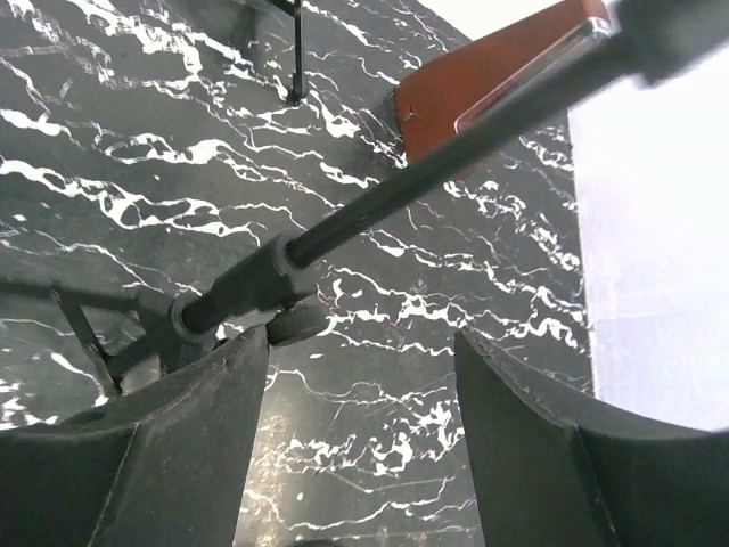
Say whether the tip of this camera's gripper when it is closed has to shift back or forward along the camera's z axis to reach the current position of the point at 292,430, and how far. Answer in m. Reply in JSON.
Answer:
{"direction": "forward", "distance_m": 0.183}

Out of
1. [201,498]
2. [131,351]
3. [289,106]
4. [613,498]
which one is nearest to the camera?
[613,498]

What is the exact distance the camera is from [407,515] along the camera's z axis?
371mm

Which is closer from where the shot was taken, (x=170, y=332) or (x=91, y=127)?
(x=170, y=332)

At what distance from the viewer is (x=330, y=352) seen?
0.37 metres

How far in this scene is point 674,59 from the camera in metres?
0.09

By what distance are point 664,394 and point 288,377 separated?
0.45 meters

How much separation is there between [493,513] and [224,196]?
30.2 centimetres

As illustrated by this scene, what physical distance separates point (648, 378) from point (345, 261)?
410 millimetres

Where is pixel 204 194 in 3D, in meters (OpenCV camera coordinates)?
(-0.121, -0.063, 0.336)

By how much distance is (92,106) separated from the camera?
0.30 metres

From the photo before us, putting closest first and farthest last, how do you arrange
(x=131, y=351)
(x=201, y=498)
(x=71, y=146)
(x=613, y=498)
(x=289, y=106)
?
(x=613, y=498)
(x=201, y=498)
(x=131, y=351)
(x=71, y=146)
(x=289, y=106)

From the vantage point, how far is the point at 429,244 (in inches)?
18.29

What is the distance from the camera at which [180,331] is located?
0.18m

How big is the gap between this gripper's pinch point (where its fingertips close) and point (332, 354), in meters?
0.22

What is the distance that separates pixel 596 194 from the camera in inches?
25.68

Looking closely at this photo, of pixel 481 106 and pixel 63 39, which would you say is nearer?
pixel 63 39

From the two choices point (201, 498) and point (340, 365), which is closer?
point (201, 498)

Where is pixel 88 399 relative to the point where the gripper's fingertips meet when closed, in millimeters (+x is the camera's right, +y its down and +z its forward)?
(-164, 53, 114)

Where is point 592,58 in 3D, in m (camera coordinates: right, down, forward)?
(0.050, -0.048, 0.097)

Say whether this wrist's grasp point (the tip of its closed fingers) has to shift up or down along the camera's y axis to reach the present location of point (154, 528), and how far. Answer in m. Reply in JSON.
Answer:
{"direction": "down", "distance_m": 0.021}

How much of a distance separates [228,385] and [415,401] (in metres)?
0.32

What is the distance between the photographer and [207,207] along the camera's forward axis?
1.100ft

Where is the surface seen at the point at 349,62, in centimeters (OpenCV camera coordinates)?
(-1.6, -22.3, 45.9)

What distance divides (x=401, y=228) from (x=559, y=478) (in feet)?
1.26

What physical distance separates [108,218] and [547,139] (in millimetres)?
602

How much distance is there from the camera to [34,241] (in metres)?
0.27
